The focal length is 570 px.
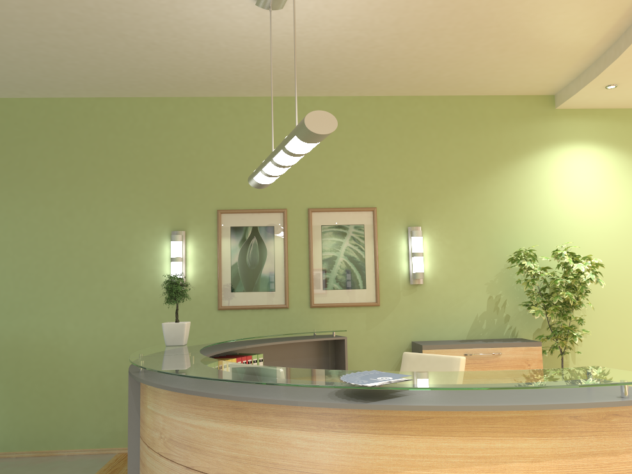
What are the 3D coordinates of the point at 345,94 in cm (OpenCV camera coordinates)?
(31, -147, 583)

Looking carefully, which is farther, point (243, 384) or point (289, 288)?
point (289, 288)

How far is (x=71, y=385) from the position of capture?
546cm

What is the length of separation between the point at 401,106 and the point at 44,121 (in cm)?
362

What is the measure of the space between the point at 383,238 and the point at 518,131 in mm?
1833

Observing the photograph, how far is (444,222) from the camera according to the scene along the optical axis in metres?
5.80

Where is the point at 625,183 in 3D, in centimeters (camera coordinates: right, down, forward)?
(325, -56, 593)

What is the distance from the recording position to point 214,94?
5.77 metres

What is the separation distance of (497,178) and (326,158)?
1789 millimetres

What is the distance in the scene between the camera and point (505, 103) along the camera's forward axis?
5959 mm

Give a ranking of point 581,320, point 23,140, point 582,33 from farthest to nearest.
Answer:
point 23,140 → point 581,320 → point 582,33

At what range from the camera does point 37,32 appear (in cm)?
435

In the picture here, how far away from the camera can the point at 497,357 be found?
5.20m

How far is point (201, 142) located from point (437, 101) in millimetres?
2478

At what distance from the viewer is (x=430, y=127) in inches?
232

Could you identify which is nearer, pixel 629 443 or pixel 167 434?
pixel 629 443

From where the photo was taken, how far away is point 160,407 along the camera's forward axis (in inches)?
105

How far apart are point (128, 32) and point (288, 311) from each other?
287cm

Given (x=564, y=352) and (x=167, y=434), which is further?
(x=564, y=352)

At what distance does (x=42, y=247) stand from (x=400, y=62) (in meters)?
3.85

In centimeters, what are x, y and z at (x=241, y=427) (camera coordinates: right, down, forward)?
(-29, 75, 224)

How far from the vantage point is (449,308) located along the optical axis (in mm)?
5706

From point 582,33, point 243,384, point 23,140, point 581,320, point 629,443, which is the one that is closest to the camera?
point 629,443
